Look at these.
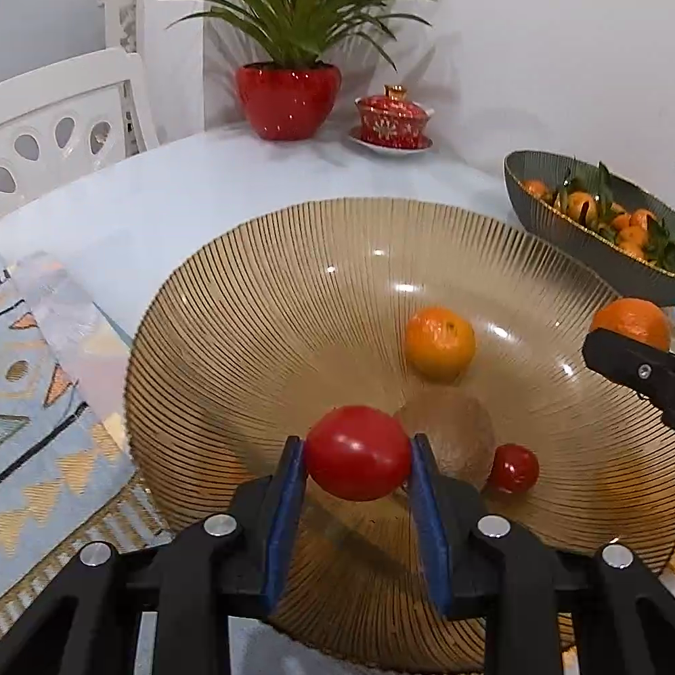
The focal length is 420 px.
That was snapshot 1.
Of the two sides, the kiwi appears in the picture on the right.
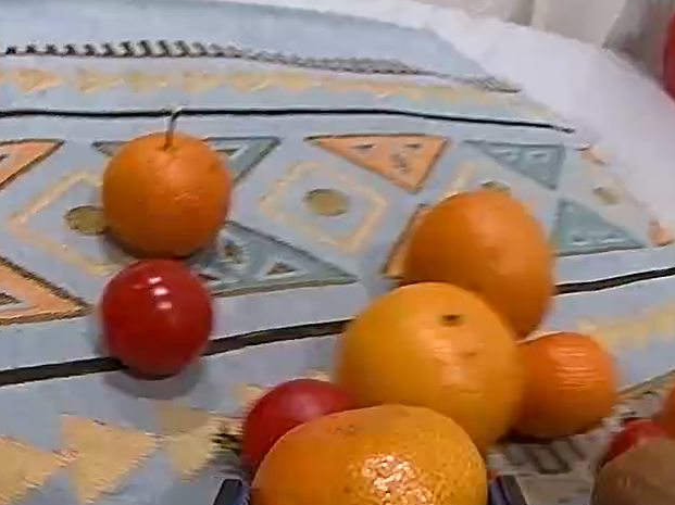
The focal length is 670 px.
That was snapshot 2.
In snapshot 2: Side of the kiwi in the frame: right.
